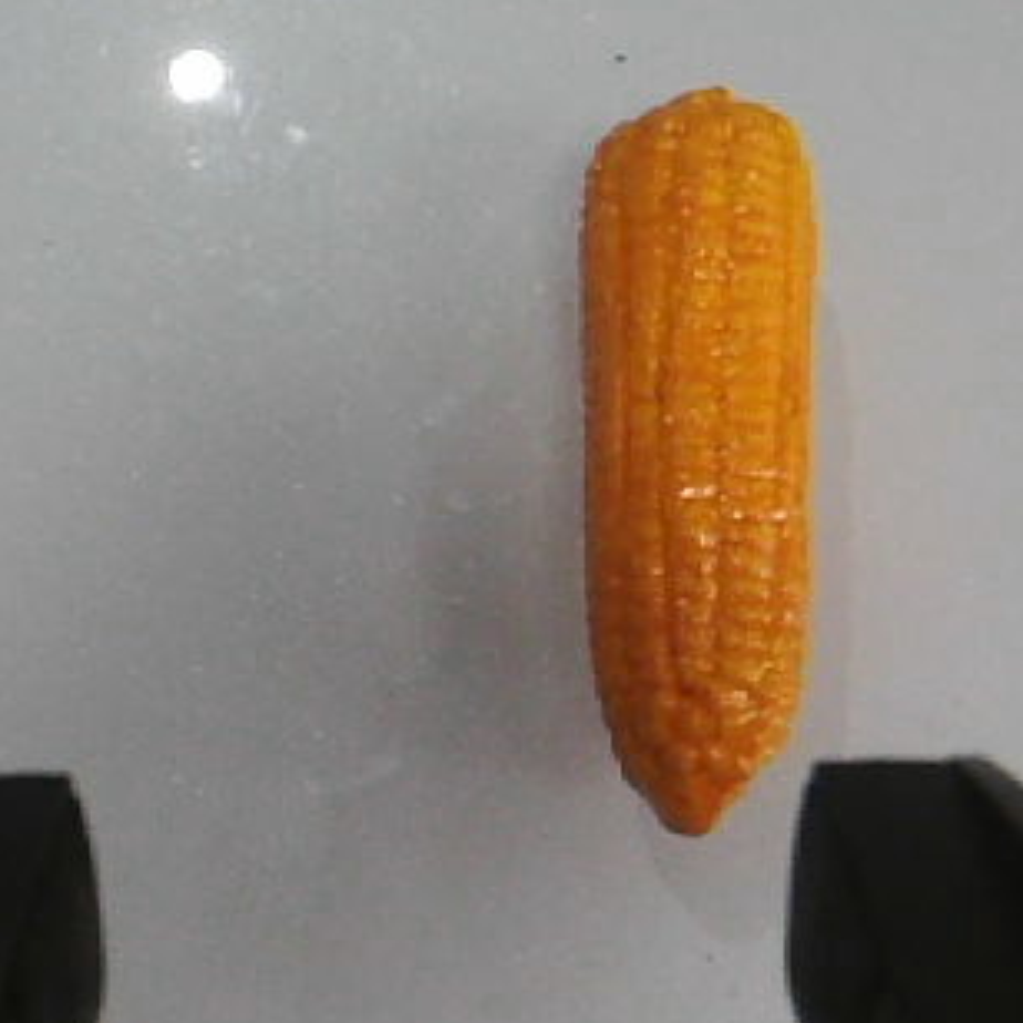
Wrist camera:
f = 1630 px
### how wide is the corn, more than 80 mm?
No

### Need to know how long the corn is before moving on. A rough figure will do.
135 mm

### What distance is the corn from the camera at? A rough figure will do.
296 mm

